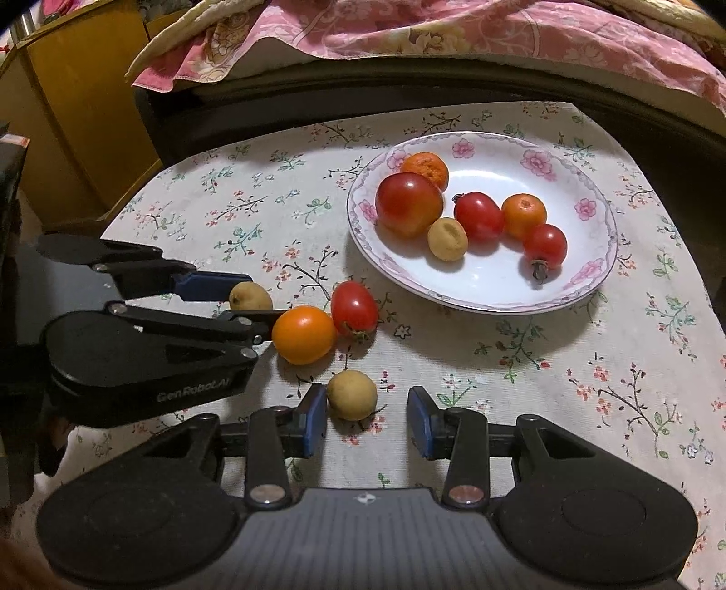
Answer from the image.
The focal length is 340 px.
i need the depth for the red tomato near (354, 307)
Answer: 18.2 centimetres
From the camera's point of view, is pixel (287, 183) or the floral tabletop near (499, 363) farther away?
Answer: pixel (287, 183)
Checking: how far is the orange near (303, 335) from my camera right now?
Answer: 17.5 centimetres
